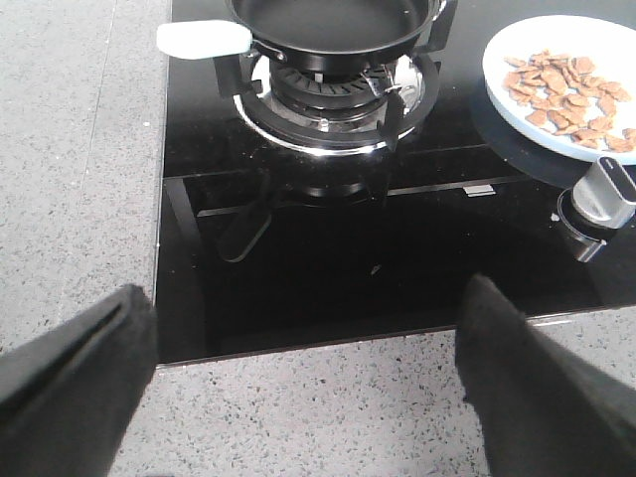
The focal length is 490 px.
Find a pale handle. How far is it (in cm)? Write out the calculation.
Pixel: (209, 39)
Edges: (157, 42), (251, 36)
Apparent span = sqrt((251 - 157)^2 + (42 - 36)^2) = 94 px
True span ≈ 6.1 cm
Distance = focal length * true span / apparent span = 490 * 6.1 / 94 = 31.8 cm
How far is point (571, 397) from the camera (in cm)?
7.2
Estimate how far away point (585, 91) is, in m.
0.436
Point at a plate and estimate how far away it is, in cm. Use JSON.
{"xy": [608, 42], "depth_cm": 47.4}
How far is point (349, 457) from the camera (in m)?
0.264
